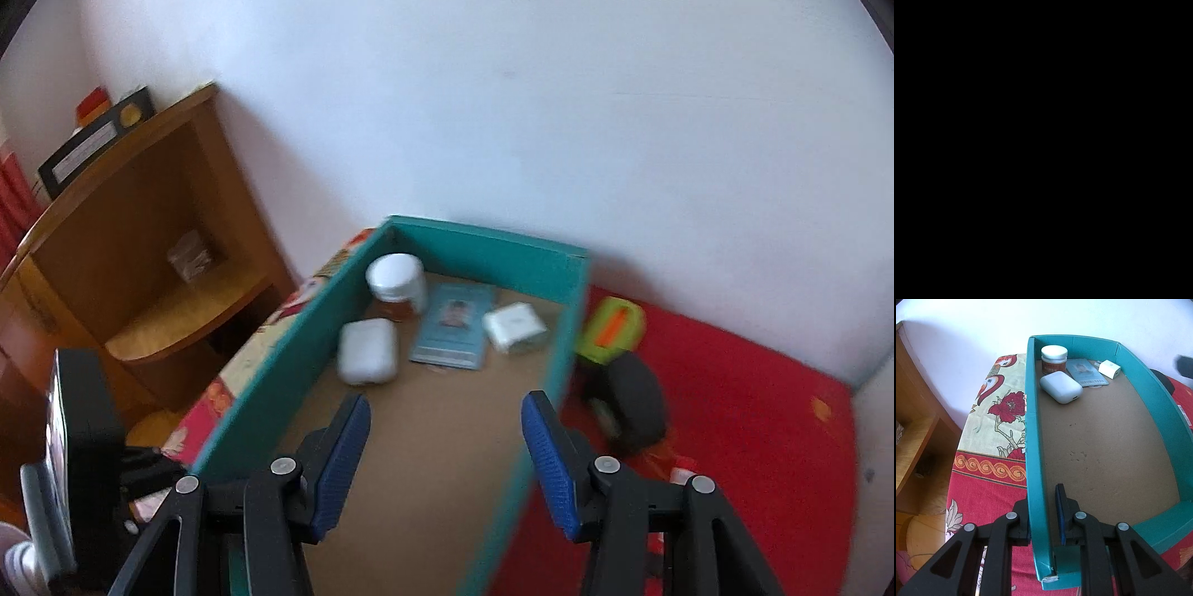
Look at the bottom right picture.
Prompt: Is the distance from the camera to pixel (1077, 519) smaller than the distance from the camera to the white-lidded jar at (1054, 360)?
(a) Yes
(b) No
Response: (a)

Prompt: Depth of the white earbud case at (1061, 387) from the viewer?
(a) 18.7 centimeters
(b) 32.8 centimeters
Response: (a)

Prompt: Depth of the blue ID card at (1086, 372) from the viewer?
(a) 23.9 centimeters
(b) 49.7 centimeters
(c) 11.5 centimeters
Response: (a)

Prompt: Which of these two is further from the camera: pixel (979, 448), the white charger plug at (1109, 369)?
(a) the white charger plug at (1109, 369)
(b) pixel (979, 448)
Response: (a)

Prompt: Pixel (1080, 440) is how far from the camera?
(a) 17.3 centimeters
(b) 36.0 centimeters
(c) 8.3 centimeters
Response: (a)

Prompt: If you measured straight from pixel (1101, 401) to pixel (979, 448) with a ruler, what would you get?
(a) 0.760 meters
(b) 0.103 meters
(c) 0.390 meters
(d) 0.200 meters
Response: (d)

